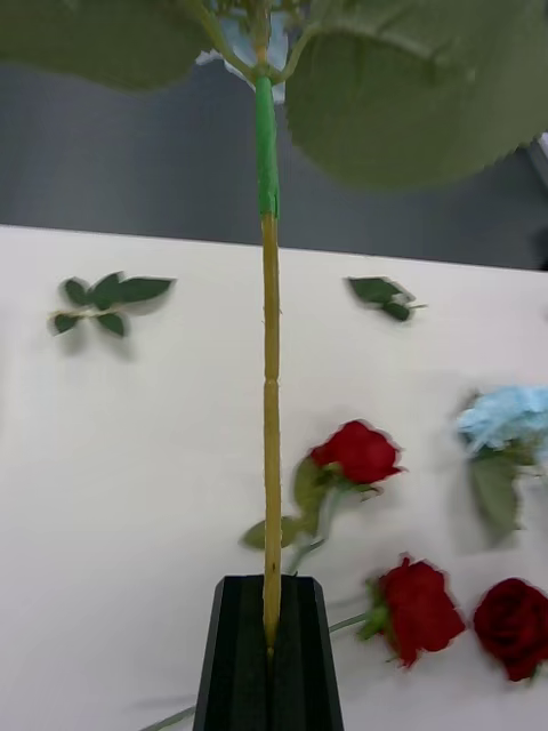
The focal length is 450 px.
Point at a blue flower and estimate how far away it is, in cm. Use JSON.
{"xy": [497, 419], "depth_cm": 51.8}
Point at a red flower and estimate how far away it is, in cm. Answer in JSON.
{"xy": [419, 608], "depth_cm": 39.6}
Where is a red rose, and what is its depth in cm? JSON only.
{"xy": [514, 623], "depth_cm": 43.2}
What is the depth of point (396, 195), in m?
1.988
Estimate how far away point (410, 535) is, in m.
0.491
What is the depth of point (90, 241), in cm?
55.4
